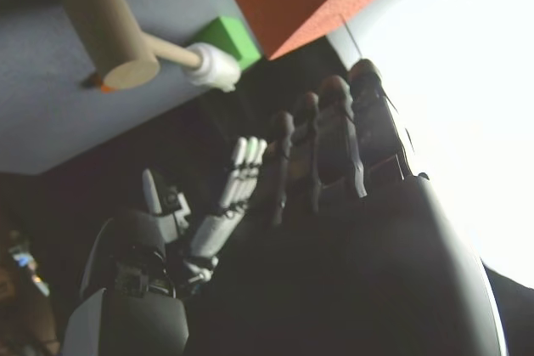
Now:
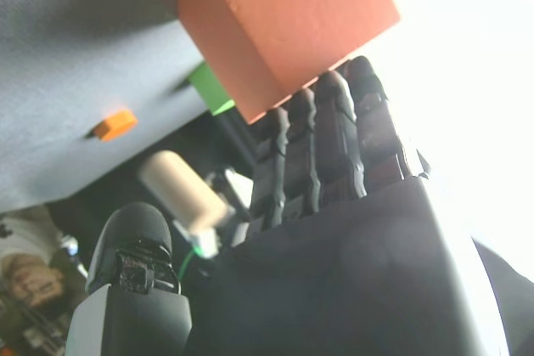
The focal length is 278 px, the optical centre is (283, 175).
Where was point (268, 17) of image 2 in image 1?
out of view
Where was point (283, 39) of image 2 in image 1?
out of view
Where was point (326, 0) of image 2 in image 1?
out of view
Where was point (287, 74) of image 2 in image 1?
out of view
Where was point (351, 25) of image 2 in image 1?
out of view
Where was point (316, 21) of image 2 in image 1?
out of view
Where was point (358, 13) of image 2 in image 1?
out of view
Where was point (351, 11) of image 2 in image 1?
out of view
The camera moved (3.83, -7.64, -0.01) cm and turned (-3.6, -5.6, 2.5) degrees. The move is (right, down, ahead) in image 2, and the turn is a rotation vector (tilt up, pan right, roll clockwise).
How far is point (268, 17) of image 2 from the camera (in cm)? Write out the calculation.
Match in image 1: out of view, so can't triangulate
Depth by eye ≈ 15.3 cm
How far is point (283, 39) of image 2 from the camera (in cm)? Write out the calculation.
Match in image 1: out of view, so can't triangulate
Depth by eye ≈ 15.5 cm
